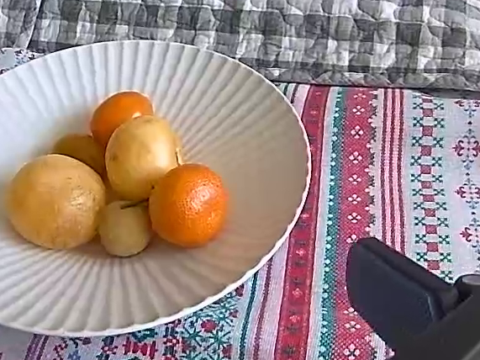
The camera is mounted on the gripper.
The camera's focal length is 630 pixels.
(1) Left or right: which way does the patterned cloth near (x=474, y=187) travel to reach the biggest fruit near (x=54, y=202) in this shot?
(A) left (B) right
Solution: A
(2) As the camera sees it, how much left or right, up or down, and forward or back does the biggest fruit near (x=54, y=202) need to travel to get to the white ribbed plate near (x=231, y=122)?
(A) left by 92 mm, down by 37 mm and forward by 49 mm (B) right by 92 mm, down by 37 mm and forward by 49 mm (C) right by 92 mm, up by 37 mm and forward by 49 mm (D) left by 92 mm, up by 37 mm and forward by 49 mm
Solution: C
(3) Keeping the patterned cloth near (x=474, y=187) where it is, which way must the orange fruit near (x=189, y=202) be moved to reach it, right or left?
(A) right (B) left
Solution: A
